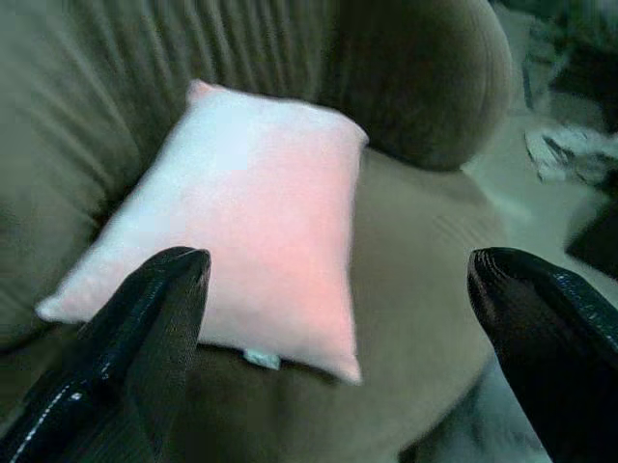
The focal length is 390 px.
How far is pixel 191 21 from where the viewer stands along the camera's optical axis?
54.3 centimetres

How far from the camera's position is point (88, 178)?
48.5 centimetres

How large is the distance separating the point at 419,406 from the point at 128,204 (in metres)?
0.383

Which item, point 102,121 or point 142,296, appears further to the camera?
point 102,121

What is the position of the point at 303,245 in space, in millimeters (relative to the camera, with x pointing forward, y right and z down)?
(381, -4, 16)

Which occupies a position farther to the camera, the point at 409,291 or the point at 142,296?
the point at 409,291

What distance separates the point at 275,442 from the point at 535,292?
37.8 centimetres

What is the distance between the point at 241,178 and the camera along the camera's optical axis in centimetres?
40.8

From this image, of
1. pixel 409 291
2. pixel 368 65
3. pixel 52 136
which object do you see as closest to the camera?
pixel 52 136

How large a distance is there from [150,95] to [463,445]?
653 millimetres

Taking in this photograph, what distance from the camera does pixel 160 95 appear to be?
554 mm

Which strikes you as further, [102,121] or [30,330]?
[102,121]

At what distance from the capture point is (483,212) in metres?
0.661

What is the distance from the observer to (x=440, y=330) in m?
0.487

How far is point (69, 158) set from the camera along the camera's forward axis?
448mm

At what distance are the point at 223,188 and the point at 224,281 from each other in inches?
3.90

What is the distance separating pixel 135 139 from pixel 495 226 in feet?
1.897

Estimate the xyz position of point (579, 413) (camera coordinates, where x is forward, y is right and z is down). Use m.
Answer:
(0.067, 0.046, 0.031)

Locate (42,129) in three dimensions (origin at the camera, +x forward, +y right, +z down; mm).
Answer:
(412, -277, -104)

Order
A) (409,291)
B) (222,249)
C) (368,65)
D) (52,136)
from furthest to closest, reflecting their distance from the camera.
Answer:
(368,65)
(409,291)
(52,136)
(222,249)

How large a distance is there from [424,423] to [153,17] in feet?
1.978

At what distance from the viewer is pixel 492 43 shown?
1.962ft

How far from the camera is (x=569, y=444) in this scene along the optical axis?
0.230 feet
